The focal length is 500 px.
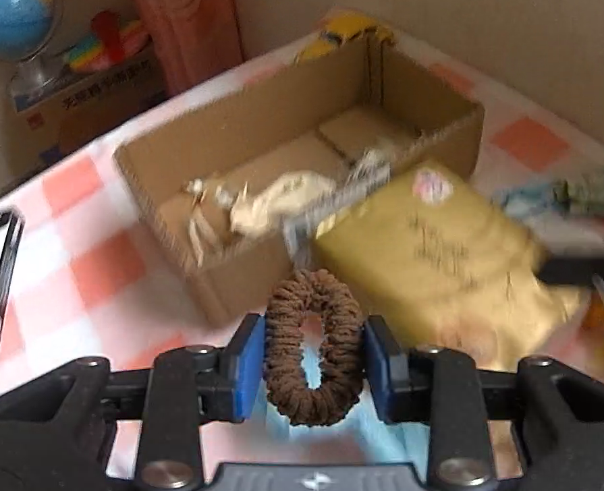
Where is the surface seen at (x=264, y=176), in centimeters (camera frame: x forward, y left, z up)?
(39.1, 2.9, 5.4)

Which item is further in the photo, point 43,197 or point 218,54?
point 218,54

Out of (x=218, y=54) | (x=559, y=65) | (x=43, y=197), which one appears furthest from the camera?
(x=218, y=54)

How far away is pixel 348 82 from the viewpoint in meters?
0.408

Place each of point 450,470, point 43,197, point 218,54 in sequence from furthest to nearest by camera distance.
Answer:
1. point 218,54
2. point 43,197
3. point 450,470

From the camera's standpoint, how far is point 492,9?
401mm

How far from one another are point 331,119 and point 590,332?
0.885ft

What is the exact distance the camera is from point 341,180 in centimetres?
37.9

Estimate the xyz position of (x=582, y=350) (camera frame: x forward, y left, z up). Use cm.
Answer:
(26.6, -16.8, -6.6)

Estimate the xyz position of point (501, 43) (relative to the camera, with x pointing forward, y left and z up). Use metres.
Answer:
(0.416, -0.186, 0.187)

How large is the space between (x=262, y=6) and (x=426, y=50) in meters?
0.402

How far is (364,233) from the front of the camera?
0.888ft

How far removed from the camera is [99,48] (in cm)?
97.6

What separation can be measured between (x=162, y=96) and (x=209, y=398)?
1.057 m

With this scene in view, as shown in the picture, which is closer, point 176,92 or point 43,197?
point 43,197

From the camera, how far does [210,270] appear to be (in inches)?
10.39

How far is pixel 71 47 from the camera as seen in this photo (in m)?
1.049

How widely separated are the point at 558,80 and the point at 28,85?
102.2cm

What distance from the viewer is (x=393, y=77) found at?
0.391 metres

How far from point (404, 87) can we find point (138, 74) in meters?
0.766

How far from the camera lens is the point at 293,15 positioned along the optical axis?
2.329 feet

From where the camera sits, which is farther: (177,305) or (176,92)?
(176,92)

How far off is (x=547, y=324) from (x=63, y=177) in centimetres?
41.3
